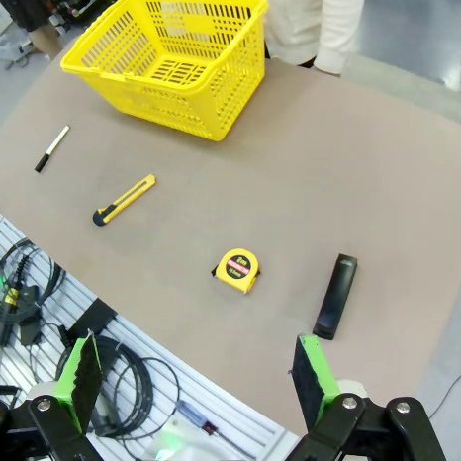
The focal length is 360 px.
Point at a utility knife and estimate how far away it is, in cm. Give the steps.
Location: (123, 199)
Edges: (94, 223), (153, 175)
Apparent size = √((153 − 94)² + (223 − 175)²) = 76 px
True size ≈ 14.6 cm
Depth = focal length × true size ÷ apparent size = 360 × 14.6 ÷ 76 = 69.2 cm
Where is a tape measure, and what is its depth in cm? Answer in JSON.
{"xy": [238, 269], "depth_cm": 53.4}
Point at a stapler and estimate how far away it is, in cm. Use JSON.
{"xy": [335, 296], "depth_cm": 45.3}
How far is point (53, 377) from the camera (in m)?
0.753
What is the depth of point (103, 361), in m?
0.715
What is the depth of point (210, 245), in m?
0.590
